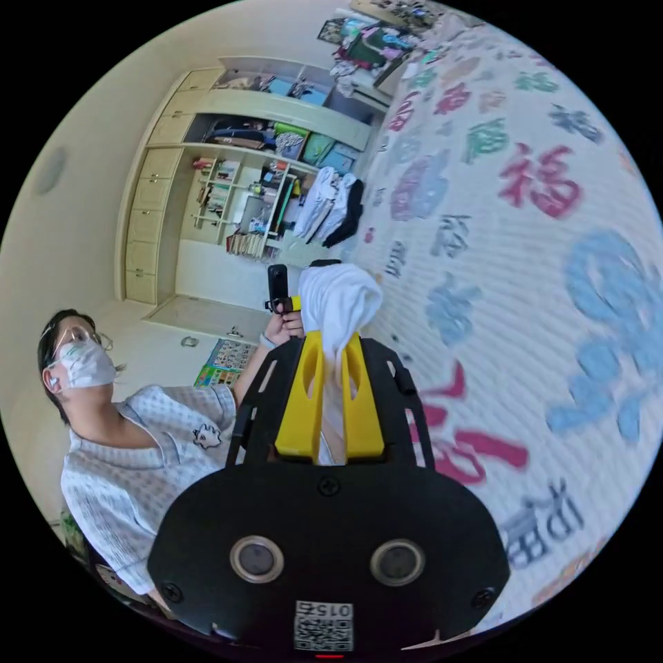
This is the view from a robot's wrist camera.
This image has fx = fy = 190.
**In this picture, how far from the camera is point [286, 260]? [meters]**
Around 2.19 m

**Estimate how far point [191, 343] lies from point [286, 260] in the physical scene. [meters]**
Around 1.42 m

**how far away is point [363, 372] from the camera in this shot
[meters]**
Around 0.09 m

